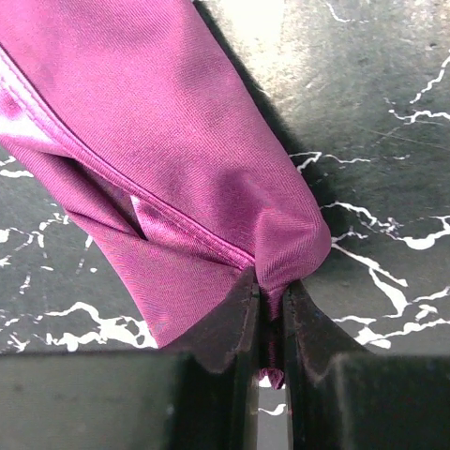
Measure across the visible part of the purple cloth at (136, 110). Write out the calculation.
Real span ~ 7.6 cm
Endpoints: (48, 190), (215, 41)
Apparent span = sqrt((215 - 48)**2 + (190 - 41)**2) = 224 px
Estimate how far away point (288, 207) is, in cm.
12.3
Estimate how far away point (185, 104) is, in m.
0.12
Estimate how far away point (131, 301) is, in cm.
17.2
